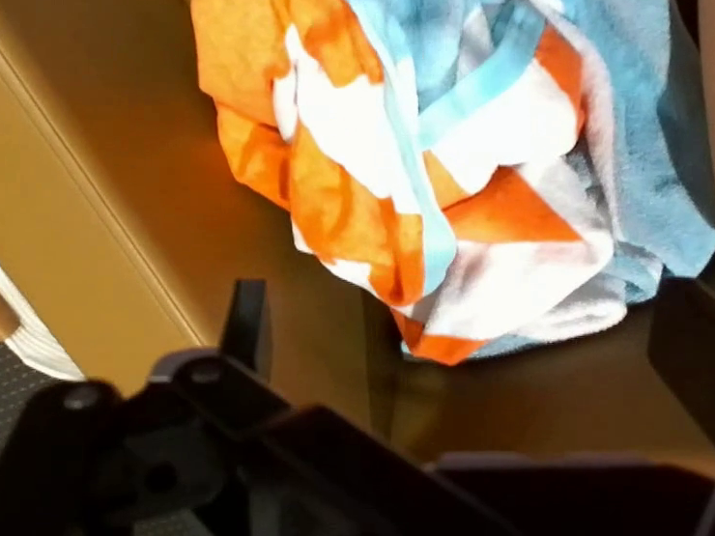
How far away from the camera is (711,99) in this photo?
0.477m

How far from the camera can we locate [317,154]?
1.619ft

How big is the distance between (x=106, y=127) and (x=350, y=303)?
12.59 inches

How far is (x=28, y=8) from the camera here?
16.03 inches

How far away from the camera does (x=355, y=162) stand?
476mm

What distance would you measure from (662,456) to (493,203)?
19.4 centimetres

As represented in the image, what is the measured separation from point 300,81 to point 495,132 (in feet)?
0.443

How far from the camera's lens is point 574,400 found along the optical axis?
0.537m

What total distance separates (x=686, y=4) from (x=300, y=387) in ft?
1.330

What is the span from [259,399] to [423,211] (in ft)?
1.190

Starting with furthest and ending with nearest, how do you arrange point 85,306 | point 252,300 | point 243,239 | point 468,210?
point 243,239
point 468,210
point 85,306
point 252,300

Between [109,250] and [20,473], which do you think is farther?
[109,250]

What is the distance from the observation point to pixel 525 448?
52.9 centimetres

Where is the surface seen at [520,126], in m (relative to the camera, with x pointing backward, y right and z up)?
(-0.472, 0.108, 0.095)

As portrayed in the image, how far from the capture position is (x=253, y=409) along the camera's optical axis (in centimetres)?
10.5

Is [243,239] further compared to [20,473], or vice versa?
[243,239]

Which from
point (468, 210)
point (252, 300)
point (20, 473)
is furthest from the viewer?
point (468, 210)

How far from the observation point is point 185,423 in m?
0.109

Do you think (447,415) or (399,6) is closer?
(399,6)

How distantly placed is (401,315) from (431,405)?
0.344ft

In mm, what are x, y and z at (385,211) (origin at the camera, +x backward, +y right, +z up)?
(-483, 18, 39)

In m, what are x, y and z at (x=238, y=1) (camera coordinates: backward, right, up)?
(-0.449, -0.077, 0.173)

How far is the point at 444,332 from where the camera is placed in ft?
1.770
